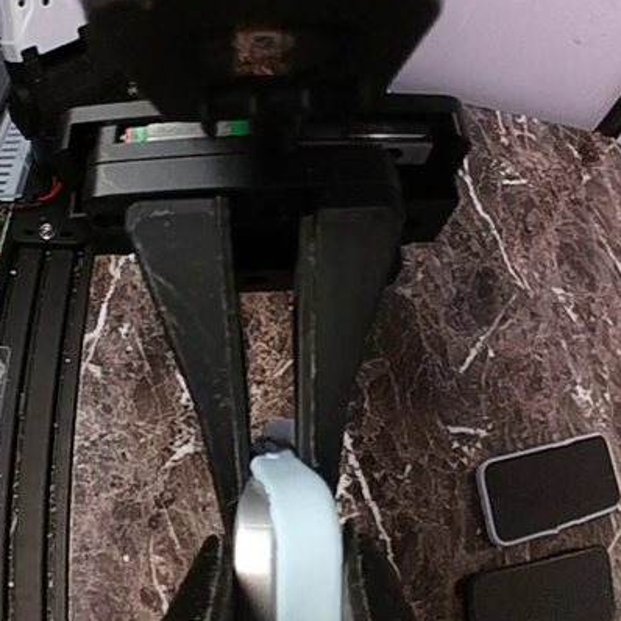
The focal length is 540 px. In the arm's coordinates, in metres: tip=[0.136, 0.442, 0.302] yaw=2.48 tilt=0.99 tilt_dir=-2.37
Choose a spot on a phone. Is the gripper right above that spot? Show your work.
Phone: pixel (539, 492)
Spot straight below the gripper: (288, 558)
Gap right in the picture ≈ 0.273 m
Gap up in the picture ≈ 0.049 m
Picture right, in the arm's axes = (cos(yaw), sin(yaw)) = (cos(2.48), sin(2.48)) = (-0.789, 0.614)
Picture up, in the arm's axes = (-sin(yaw), cos(yaw)) = (-0.614, -0.789)
Move = gap right * picture right + gap up * picture up = 0.273 * (-0.789, 0.614) + 0.049 * (-0.614, -0.789) = (-0.245, 0.129) m
Target = tip + move = (0.136, 0.442) + (-0.245, 0.129) = (-0.109, 0.571) m
Length of the move = sqrt((-0.245)^2 + 0.129^2) = 0.277 m
Lined up (within 0.02 m)? 0.277 >= 0.02, so no
